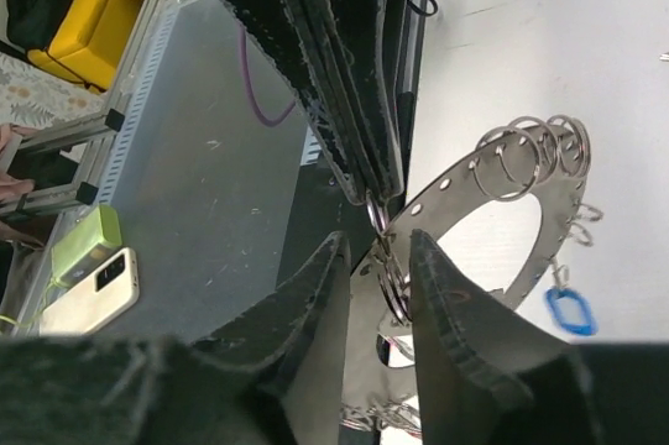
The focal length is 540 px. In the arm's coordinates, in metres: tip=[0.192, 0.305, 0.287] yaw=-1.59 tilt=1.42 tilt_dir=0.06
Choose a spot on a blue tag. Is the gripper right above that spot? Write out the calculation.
Blue tag: pixel (585, 329)
Spot straight below the gripper: (392, 253)
Error right in the image ≈ 0.011 m
Error up in the image ≈ 0.034 m, ignoring height (the point only appears below the landing spot because of the viewpoint)
Image right, in the arm's axes = (cos(yaw), sin(yaw)) = (cos(-1.59), sin(-1.59)) = (-0.019, -1.000)
Image up, in the arm's axes = (-sin(yaw), cos(yaw)) = (1.000, -0.019)
Move = error right × image right + error up × image up = 0.011 × (-0.019, -1.000) + 0.034 × (1.000, -0.019) = (0.034, -0.012) m
New position = tip + move = (0.192, 0.305) + (0.034, -0.012) = (0.226, 0.293) m
Length of the move = √(0.034² + (-0.012)²) = 0.036 m
Lined up (within 0.02 m)? 0.036 ≥ 0.02, so no
